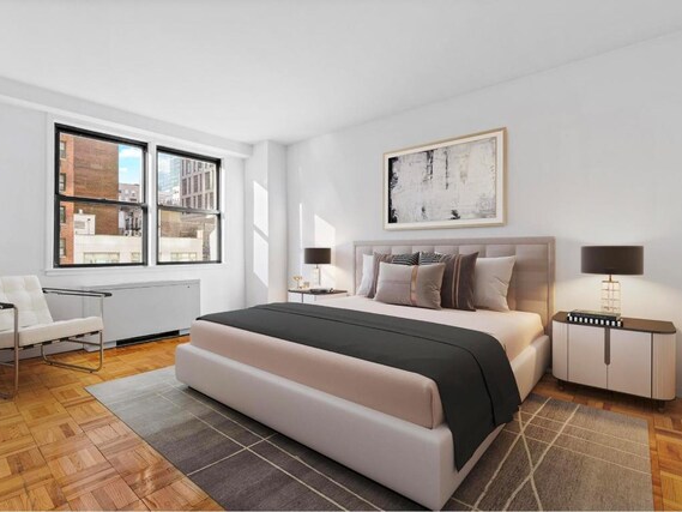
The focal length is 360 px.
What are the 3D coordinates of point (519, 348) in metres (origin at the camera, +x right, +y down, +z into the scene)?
(1.30, 0.67, 2.71)

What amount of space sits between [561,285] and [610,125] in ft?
4.60

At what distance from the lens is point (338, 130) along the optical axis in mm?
4979

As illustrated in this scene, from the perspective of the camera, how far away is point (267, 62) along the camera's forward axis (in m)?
3.18

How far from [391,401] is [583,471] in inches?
42.9

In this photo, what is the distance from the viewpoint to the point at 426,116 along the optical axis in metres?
4.16

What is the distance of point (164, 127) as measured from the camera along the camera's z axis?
4588mm

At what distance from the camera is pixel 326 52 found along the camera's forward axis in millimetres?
3034

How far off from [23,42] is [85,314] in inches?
105

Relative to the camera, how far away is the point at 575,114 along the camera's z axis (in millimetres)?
3273

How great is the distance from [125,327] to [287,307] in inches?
93.2

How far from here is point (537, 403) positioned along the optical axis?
2752mm

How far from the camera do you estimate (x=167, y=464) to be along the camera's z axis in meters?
1.90

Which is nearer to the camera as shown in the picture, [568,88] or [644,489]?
[644,489]

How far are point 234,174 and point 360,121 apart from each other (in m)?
2.23

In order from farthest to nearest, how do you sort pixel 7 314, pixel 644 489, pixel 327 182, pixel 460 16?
pixel 327 182 > pixel 7 314 > pixel 460 16 > pixel 644 489

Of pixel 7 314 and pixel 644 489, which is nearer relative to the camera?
pixel 644 489

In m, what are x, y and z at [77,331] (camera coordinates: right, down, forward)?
(-2.35, 0.67, 3.13)

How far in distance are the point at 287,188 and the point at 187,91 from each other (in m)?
2.16

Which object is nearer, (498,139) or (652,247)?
(652,247)

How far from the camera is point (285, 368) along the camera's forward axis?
220 centimetres

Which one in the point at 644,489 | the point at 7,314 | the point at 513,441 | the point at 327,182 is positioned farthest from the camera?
the point at 327,182

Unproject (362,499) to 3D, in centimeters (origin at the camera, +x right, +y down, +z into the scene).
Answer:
(9, 111, 166)
